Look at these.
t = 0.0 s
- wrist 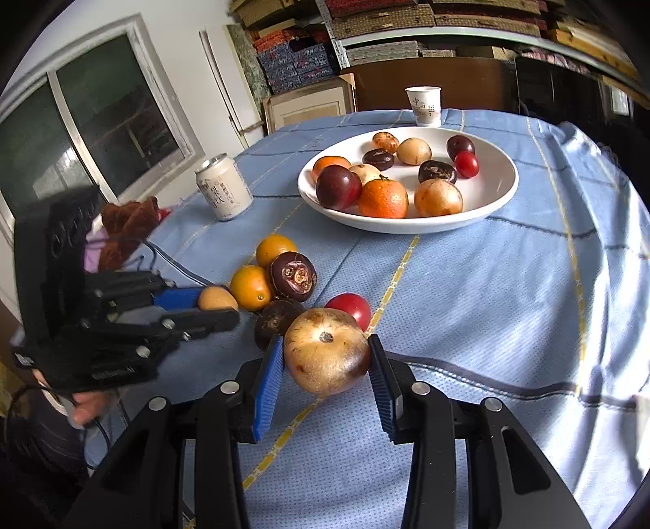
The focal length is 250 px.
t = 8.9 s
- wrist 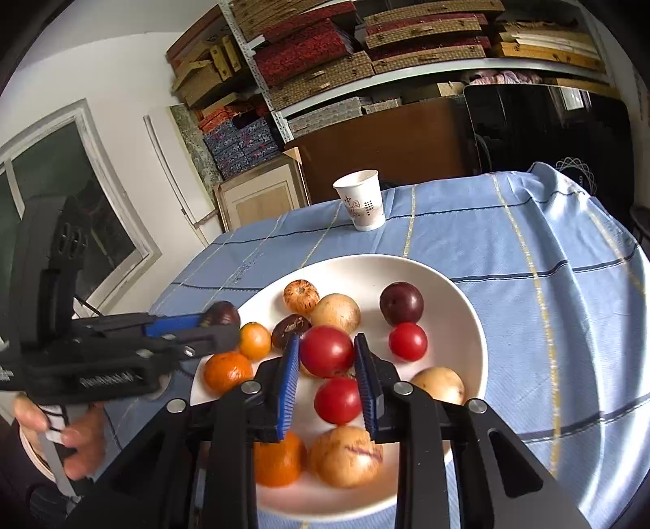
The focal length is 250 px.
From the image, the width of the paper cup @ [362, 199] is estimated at 6.0 cm.
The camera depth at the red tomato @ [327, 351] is 11.4 cm.
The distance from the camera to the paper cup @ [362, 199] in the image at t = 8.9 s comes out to 35.7 cm.
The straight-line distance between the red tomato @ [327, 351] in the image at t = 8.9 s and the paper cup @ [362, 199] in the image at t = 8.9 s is 29.0 cm.
